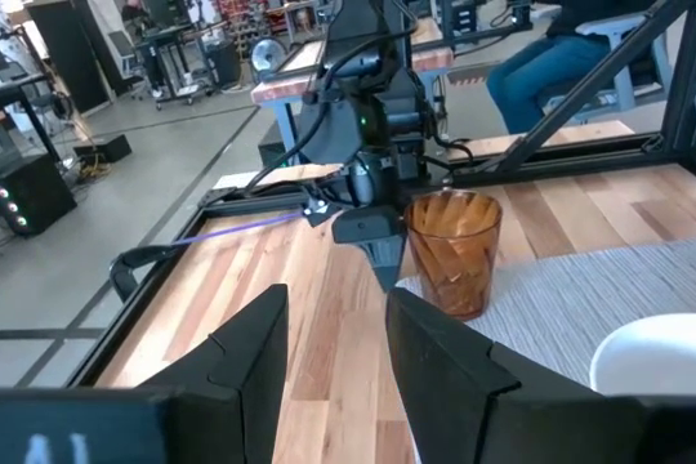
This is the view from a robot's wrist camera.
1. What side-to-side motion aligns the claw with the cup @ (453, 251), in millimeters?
It's 131 mm to the right.
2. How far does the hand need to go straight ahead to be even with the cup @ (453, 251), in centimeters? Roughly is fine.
Approximately 28 cm.
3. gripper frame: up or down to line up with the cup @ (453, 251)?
Shift down.
